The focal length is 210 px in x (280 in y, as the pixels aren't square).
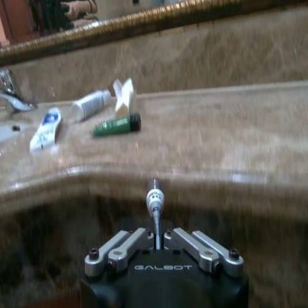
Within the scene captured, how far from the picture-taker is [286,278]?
0.934 ft

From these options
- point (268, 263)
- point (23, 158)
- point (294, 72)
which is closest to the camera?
point (268, 263)

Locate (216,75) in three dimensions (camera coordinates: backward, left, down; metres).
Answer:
(-0.573, -0.168, -0.158)

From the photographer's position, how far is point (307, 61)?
498mm

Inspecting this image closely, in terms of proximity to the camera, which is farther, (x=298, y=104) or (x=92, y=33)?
(x=92, y=33)

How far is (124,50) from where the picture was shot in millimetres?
642

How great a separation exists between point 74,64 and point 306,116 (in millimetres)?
667

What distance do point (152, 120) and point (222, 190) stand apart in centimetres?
23.2

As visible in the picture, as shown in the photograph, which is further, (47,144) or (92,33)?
(92,33)

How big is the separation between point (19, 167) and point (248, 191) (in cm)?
35.4

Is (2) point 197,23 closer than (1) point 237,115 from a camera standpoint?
No

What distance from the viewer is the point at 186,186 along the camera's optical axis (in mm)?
266

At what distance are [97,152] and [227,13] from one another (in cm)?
41.5

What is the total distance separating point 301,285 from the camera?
28.0 cm

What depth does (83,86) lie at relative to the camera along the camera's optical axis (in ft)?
2.39

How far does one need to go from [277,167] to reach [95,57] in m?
0.60

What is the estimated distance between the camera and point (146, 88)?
649mm

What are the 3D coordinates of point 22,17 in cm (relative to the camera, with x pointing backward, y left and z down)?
(-221.4, 143.9, -111.9)

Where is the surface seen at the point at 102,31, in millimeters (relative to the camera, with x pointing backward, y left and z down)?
(-639, 160, -282)

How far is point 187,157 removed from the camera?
0.975ft

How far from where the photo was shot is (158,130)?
1.300ft

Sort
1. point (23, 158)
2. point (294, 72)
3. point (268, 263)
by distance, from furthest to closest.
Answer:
point (294, 72), point (23, 158), point (268, 263)

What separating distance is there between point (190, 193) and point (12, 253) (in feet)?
1.10
